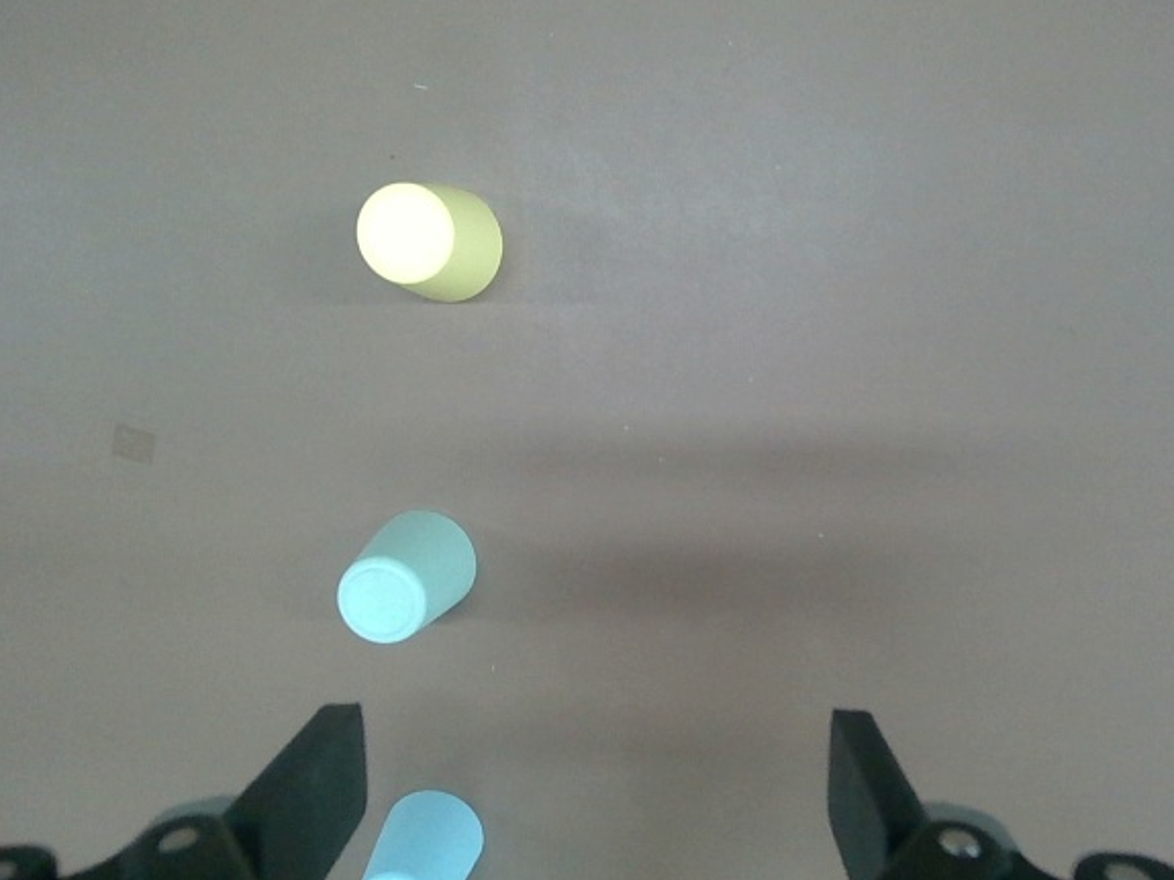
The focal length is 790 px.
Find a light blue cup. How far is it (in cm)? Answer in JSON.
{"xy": [415, 570], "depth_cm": 48.7}
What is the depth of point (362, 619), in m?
0.489
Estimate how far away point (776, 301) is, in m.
0.527
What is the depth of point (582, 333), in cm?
53.6
